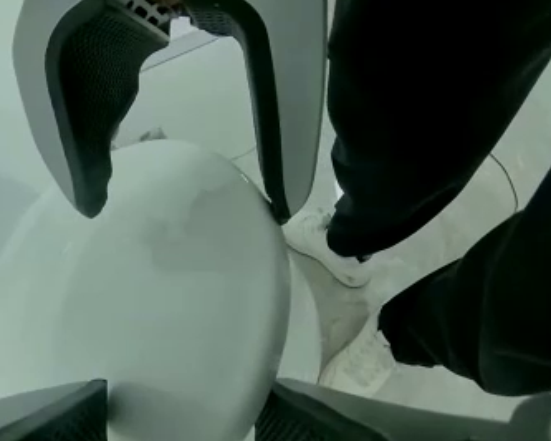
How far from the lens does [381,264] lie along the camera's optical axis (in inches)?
26.67

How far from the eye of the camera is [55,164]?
0.09 m

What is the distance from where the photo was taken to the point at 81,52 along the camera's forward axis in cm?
8.1

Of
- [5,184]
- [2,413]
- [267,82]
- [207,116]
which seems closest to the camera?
[2,413]

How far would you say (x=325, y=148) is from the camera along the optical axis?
0.93 m

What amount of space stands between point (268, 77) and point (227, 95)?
0.74 metres

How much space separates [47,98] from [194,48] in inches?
25.62

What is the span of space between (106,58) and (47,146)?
0.05 meters

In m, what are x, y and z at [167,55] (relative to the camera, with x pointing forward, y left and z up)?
(0.583, 0.249, 0.455)

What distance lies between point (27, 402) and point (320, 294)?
63.8 cm

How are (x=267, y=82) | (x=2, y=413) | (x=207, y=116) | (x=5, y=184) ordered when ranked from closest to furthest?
(x=2, y=413) < (x=267, y=82) < (x=5, y=184) < (x=207, y=116)

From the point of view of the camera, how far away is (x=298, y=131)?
10.5 cm

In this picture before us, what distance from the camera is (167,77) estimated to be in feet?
2.07

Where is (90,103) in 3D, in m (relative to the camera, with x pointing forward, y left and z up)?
(0.094, 0.082, 0.061)

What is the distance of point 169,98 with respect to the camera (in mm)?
694

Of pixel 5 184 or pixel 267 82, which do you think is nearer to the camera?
pixel 267 82

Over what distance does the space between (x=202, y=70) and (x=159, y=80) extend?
128 mm

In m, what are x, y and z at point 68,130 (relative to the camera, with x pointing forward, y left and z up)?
(0.086, 0.089, 0.046)

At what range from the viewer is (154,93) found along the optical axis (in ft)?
2.20

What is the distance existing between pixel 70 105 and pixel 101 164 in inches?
1.29

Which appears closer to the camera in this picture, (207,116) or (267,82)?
(267,82)

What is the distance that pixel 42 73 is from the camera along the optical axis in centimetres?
7.1
